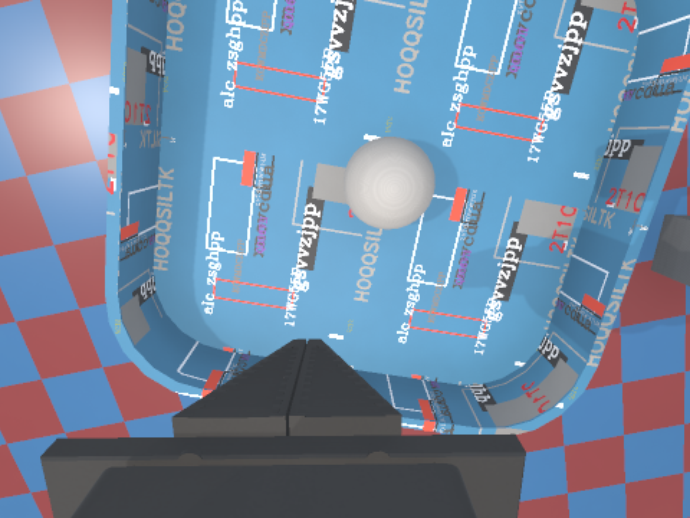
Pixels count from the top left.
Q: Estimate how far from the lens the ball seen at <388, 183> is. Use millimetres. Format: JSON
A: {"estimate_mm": 242}
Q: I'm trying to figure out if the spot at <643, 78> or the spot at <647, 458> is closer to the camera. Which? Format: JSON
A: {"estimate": "spot at <643, 78>"}
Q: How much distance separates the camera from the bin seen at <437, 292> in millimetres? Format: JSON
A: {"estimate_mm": 320}
